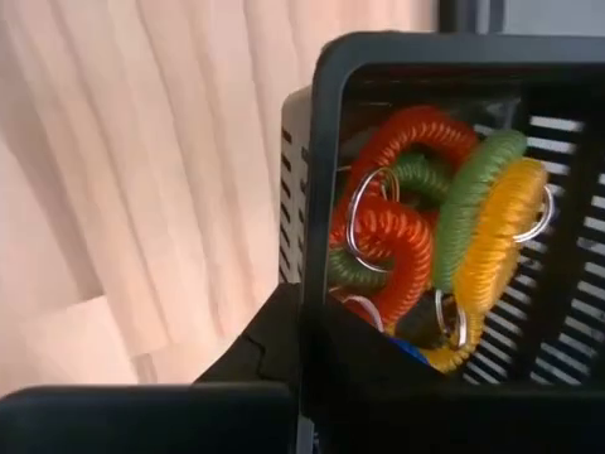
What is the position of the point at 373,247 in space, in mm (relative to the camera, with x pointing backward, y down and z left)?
(-145, 7, -24)

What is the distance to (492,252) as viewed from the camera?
0.478 feet

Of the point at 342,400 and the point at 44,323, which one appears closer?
the point at 342,400

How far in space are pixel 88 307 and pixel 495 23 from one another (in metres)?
0.315

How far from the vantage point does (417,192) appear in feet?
0.511

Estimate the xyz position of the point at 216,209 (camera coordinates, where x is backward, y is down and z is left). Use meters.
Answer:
(-0.246, -0.010, 0.053)

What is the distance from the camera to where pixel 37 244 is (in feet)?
0.669

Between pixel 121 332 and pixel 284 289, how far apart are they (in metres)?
0.180

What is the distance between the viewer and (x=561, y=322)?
0.177 m

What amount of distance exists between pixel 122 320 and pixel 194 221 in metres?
0.075

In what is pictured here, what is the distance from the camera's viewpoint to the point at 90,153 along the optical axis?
0.668 feet

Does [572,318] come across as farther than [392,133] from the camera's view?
Yes

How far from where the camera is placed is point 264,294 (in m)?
0.281

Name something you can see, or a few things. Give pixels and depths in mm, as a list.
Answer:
- dark slatted basket (571, 189): 172 mm

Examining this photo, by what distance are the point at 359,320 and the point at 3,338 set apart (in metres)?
0.220

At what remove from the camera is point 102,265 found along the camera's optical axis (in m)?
0.224

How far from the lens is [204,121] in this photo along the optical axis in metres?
0.227

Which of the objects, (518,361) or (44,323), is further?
(44,323)
